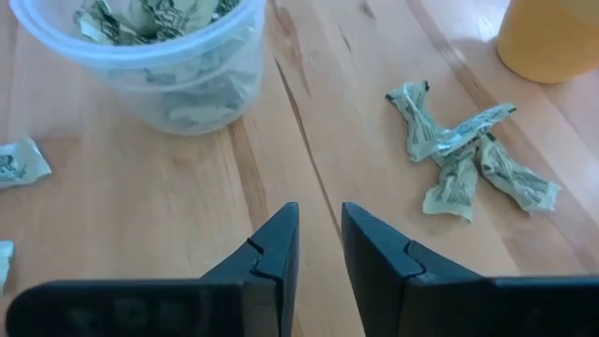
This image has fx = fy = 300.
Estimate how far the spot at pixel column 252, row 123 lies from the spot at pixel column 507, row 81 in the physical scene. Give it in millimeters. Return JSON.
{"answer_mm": 184}

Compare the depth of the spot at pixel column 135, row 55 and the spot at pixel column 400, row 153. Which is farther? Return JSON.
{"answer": "spot at pixel column 400, row 153"}

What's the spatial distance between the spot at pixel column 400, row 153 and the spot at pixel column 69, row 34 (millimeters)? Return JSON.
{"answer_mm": 182}

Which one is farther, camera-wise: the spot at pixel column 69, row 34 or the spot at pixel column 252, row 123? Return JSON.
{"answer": "spot at pixel column 252, row 123"}

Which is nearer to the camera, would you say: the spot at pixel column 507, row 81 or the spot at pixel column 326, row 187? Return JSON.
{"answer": "spot at pixel column 326, row 187"}

